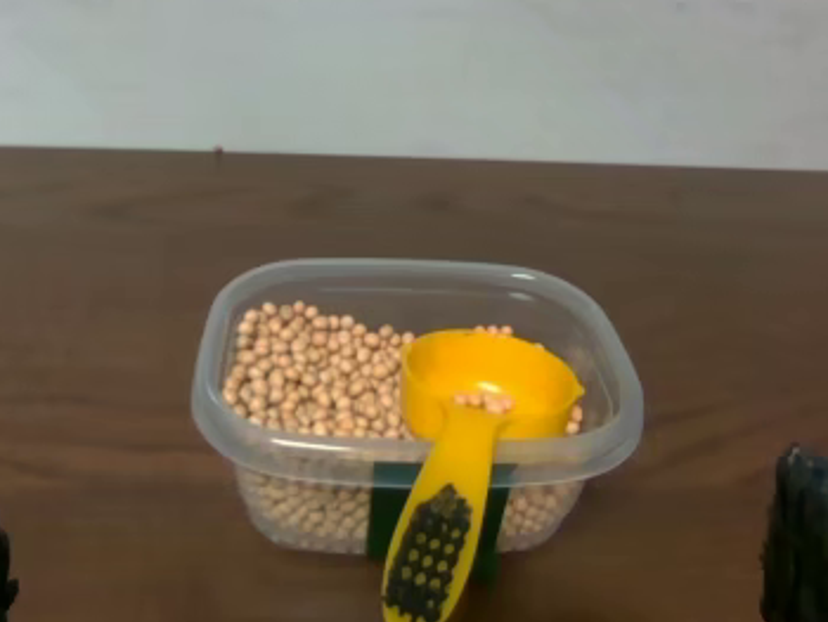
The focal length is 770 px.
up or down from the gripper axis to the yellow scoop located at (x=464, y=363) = down
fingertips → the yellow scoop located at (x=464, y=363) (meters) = 0.22
